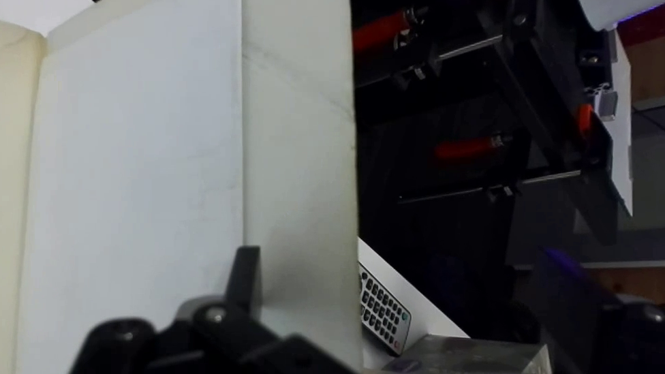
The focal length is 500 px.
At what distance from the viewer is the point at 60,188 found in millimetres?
232

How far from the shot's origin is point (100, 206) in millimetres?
213

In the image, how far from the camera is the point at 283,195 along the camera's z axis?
176mm

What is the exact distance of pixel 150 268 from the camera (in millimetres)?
189

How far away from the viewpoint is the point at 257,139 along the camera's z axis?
17.9 centimetres

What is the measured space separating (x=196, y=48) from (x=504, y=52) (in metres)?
0.325

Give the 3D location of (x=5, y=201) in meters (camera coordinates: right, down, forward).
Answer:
(-0.163, 0.007, 0.240)

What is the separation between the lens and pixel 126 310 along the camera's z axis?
0.631ft

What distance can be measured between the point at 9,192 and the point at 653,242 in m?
2.909

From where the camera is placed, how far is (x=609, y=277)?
8.441 ft

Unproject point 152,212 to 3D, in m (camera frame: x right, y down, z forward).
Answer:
(-0.071, 0.010, 0.193)

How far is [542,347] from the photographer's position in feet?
1.671

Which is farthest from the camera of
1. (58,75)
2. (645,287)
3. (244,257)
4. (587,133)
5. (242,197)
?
(645,287)

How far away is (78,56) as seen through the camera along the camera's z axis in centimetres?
24.5

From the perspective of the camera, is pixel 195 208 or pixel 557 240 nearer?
pixel 195 208

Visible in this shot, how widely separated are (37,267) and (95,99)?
0.284 ft

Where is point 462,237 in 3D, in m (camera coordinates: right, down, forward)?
(0.627, 0.246, 2.456)

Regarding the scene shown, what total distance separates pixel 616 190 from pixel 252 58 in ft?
2.171

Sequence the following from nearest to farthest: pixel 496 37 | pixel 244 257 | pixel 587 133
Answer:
pixel 244 257
pixel 496 37
pixel 587 133

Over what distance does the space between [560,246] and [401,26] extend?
2.574 metres

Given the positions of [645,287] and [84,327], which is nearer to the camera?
[84,327]

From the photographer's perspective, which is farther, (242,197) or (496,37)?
(496,37)

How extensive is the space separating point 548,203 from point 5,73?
3.101m
